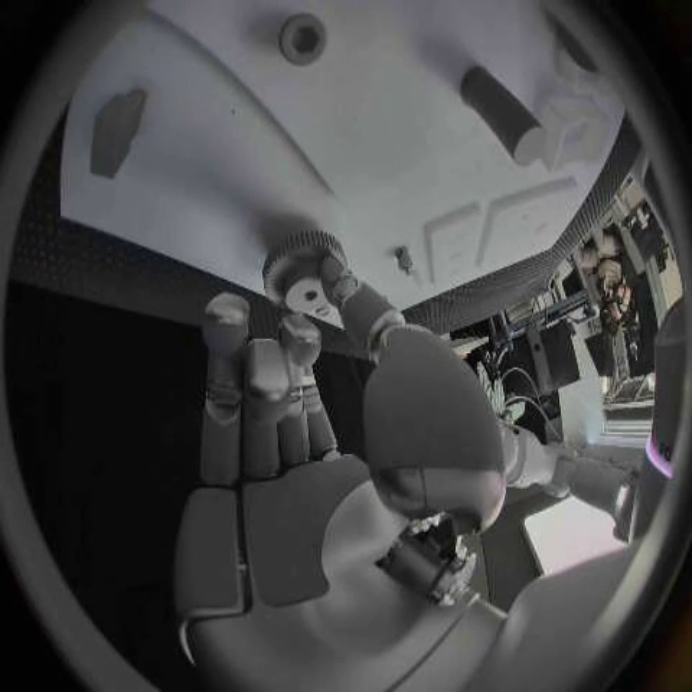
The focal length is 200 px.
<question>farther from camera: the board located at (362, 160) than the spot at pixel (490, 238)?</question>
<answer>No</answer>
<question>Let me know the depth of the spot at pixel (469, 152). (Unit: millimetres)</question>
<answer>Around 78 mm</answer>
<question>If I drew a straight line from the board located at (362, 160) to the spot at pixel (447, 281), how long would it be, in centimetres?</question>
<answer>Around 22.7 cm</answer>
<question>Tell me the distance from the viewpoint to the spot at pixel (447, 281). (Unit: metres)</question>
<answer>Around 0.253 m</answer>
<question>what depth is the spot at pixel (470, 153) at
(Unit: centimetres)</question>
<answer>Around 7.9 cm</answer>
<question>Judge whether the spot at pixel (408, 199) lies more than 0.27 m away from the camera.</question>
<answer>No</answer>
